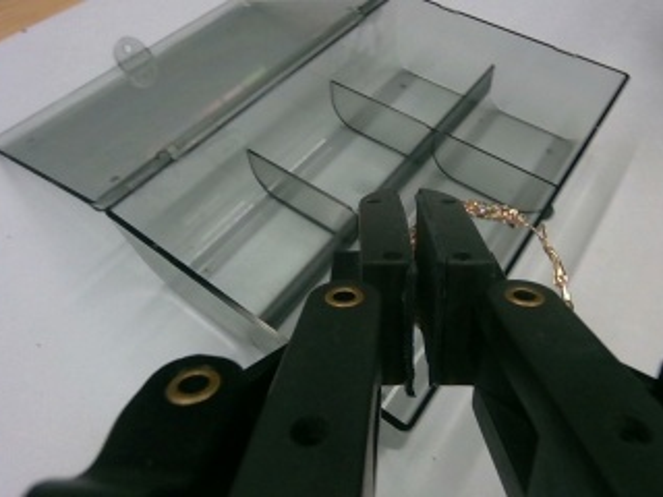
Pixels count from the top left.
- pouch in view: NO.
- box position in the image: (x=371, y=156)
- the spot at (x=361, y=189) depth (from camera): 21.7 cm.
